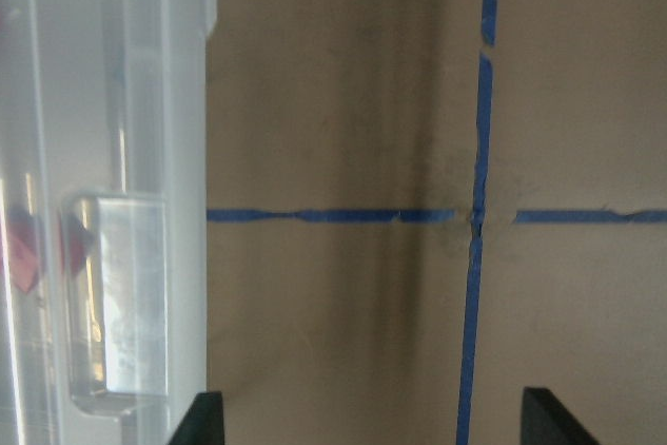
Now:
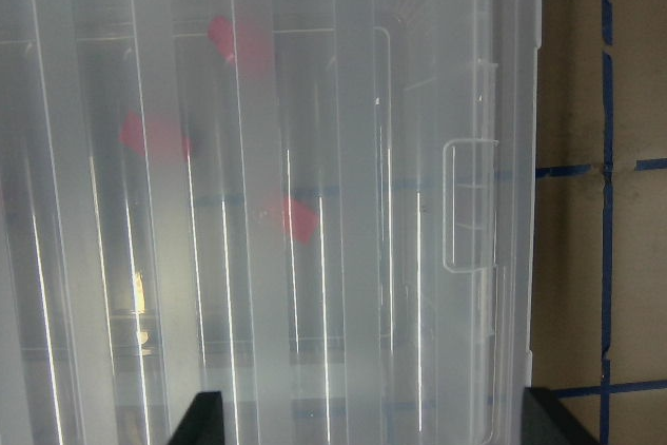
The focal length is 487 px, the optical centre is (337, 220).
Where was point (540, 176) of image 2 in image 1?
[380, 221]
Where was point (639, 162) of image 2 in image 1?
[520, 212]
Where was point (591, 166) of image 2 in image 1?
[455, 211]
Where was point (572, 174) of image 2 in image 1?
[429, 221]
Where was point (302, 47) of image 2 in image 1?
out of view
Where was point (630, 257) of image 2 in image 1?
[501, 336]
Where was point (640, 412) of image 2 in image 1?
out of view
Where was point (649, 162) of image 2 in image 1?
[534, 213]
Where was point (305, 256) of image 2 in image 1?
out of view
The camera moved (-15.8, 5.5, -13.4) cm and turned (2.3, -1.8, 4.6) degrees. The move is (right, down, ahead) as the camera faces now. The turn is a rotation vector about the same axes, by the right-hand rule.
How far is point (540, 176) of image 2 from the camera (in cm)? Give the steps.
In image 1: (380, 221)
Lens distortion: small
Corrected for the turn = (380, 221) rotated by (-2.3, 1.8, -4.6) degrees = (396, 236)
Shift in x = 396 - 540 = -144 px
Pixels from centre = 396 - 337 = 59 px
Depth = (focal length * move right - pixels from centre * move ahead) / shift = (487 * (-15.8) - 59 * (-13.4)) / (-144) = (-7694.6 - (-790.6)) / (-144) = -6904 / (-144) = 47.9 cm
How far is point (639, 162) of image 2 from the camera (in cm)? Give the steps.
In image 1: (520, 212)
Lens distortion: small
Corrected for the turn = (520, 212) rotated by (-2.3, 1.8, -4.6) degrees = (537, 216)
Shift in x = 537 - 639 = -102 px
Pixels from centre = 537 - 337 = 200 px
Depth = (focal length * move right - pixels from centre * move ahead) / shift = (487 * (-15.8) - 200 * (-13.4)) / (-102) = (-7694.6 - (-2680)) / (-102) = -5014.6 / (-102) = 49.2 cm
